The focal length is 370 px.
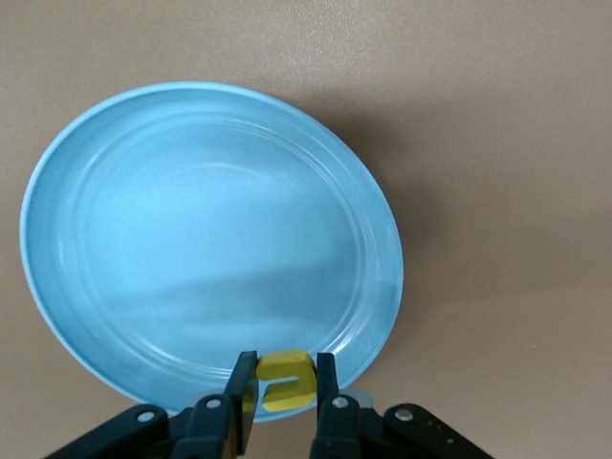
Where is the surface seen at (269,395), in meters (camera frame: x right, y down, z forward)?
(-0.016, 0.065, 0.149)

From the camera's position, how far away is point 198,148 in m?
0.187

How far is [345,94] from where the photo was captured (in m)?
0.182

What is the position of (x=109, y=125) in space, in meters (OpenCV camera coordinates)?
(-0.094, -0.051, 0.174)

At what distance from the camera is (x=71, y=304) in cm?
21.2

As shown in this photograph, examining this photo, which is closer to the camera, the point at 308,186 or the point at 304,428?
the point at 308,186

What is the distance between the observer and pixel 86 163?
0.184 metres

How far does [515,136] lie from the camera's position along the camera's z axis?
187 mm

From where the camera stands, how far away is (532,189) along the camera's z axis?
0.197 meters

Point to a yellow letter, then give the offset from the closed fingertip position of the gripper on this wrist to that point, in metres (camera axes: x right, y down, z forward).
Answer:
(284, 363), offset (0.001, -0.010, -0.017)

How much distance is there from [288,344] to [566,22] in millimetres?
219

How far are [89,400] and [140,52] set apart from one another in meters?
0.235

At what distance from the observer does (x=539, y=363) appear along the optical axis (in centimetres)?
23.9

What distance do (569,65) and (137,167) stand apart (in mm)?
218

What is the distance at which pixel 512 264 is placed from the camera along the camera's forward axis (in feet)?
0.699

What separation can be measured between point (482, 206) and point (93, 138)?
20.1 cm

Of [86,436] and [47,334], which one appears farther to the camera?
[47,334]

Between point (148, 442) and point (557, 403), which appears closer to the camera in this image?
point (148, 442)

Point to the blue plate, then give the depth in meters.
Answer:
(144,240), 0.207 meters
